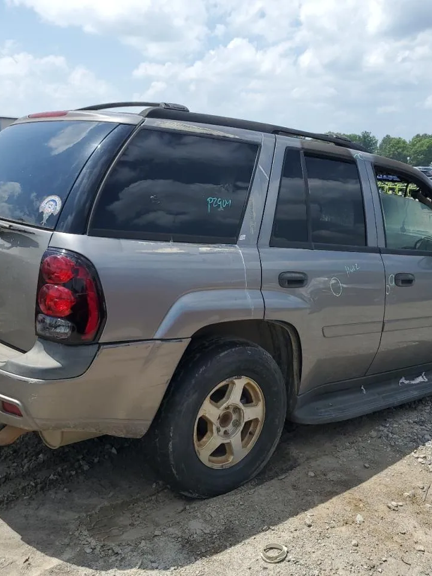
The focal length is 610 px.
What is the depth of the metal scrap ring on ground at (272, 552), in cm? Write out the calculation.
Edges: (261, 553), (287, 553)
Physical span ≈ 12.4 cm
Span in the image = 287 - 261 = 26 px
Depth = focal length · physical span / span in the image = 610 · 12.4 / 26 = 290.9 cm
